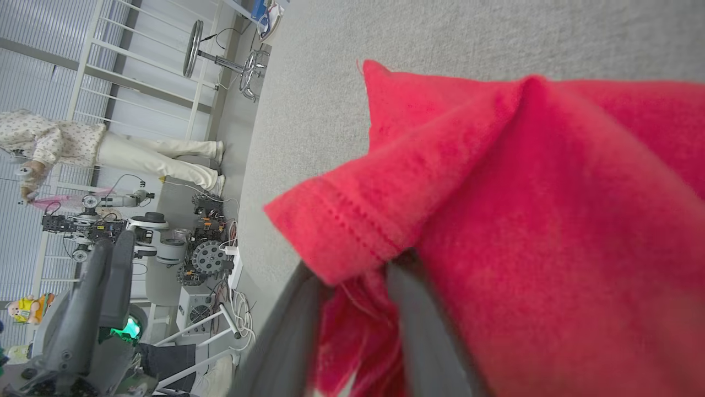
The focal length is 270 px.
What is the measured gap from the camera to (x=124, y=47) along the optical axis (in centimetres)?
236.5

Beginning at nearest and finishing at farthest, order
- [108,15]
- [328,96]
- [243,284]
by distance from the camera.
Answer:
[328,96], [243,284], [108,15]

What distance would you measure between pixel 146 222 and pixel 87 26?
6.244 feet

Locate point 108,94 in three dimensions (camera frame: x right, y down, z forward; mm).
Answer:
(-2221, -940, 2383)

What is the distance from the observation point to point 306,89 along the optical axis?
0.299 m

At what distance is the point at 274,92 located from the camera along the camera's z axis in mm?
394

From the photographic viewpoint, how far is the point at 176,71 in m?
2.576

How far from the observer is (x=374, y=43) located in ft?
0.678

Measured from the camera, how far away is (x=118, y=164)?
1.986m

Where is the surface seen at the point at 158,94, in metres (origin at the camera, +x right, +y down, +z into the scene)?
(-1.863, -0.987, 2.560)

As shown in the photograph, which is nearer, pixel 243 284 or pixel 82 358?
pixel 82 358

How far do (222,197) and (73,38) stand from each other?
186.7 centimetres

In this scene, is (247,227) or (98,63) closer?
(247,227)

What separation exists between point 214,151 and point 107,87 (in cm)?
116.0

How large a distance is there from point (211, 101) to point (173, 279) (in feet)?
5.836

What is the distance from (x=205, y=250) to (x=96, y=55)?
2273 mm

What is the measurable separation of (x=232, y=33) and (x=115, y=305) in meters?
3.172

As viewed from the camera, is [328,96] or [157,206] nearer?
[328,96]

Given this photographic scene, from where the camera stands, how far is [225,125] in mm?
2661

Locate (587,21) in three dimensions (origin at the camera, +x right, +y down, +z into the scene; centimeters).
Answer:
(8.9, -6.7, 9.8)

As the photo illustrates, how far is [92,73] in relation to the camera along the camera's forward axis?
2.294m

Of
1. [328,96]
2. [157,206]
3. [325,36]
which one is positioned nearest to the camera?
[328,96]

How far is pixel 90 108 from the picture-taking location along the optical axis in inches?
91.38
